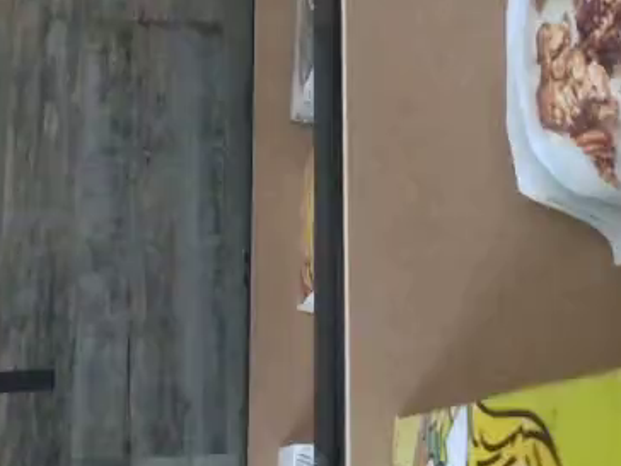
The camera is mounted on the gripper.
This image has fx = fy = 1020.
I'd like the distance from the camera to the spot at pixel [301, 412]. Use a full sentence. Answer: Looking through the camera, the spot at pixel [301, 412] is about 91.1 centimetres away.
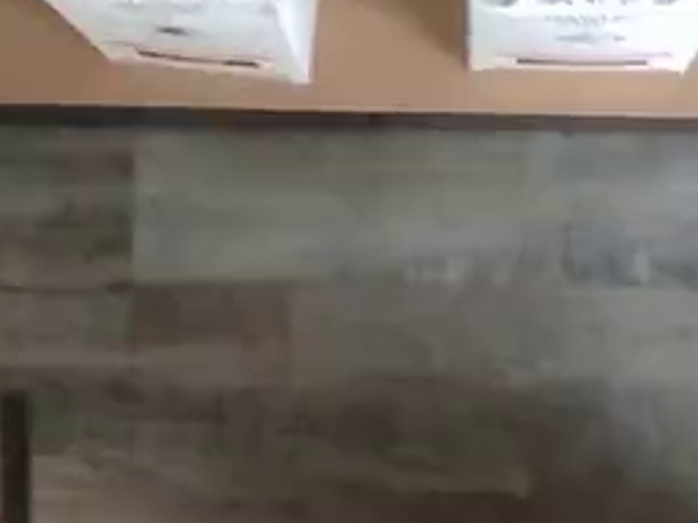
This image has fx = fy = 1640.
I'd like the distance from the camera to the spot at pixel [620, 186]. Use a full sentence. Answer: Looking through the camera, the spot at pixel [620, 186] is about 101.2 centimetres away.
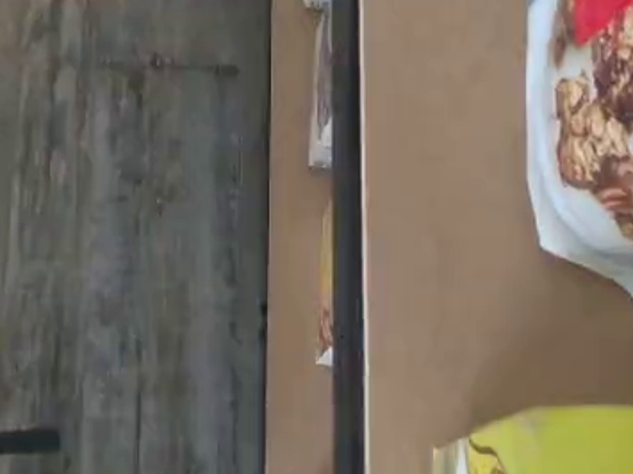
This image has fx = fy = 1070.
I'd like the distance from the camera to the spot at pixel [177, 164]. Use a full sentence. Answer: Looking through the camera, the spot at pixel [177, 164] is about 104.5 centimetres away.
